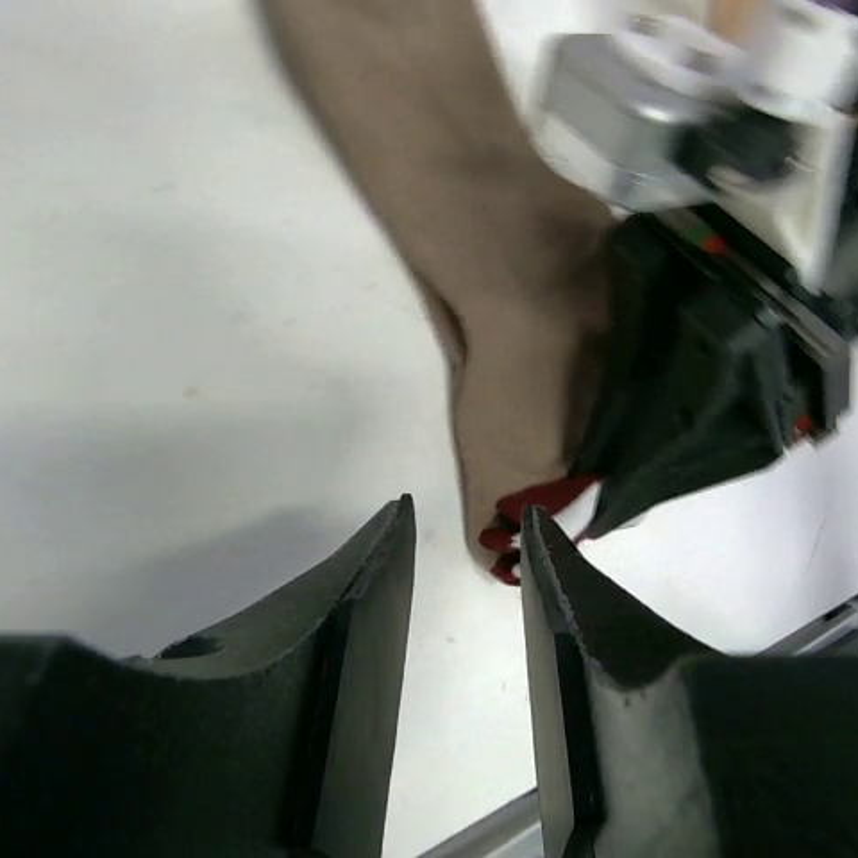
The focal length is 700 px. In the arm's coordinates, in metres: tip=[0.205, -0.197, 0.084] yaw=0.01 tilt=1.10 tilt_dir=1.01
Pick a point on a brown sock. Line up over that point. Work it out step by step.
Brown sock: at (494, 236)
Going straight down, the gripper lands at: (284, 487)
Gap right in the image ≈ 0.077 m
Gap up in the image ≈ 0.084 m
Image right, in the arm's axes = (cos(yaw), sin(yaw)) = (cos(0.01), sin(0.01)) = (1.000, 0.010)
Image up, in the arm's axes = (-sin(yaw), cos(yaw)) = (-0.010, 1.000)
Move = gap right × image right + gap up × image up = 0.077 × (1.000, 0.010) + 0.084 × (-0.010, 1.000) = (0.076, 0.085) m
Target = tip + move = (0.205, -0.197) + (0.076, 0.085) = (0.281, -0.112) m
Length of the move = √(0.076² + 0.085²) = 0.114 m
Already lined up (within 0.02 m)? 0.114 ≥ 0.02, so no
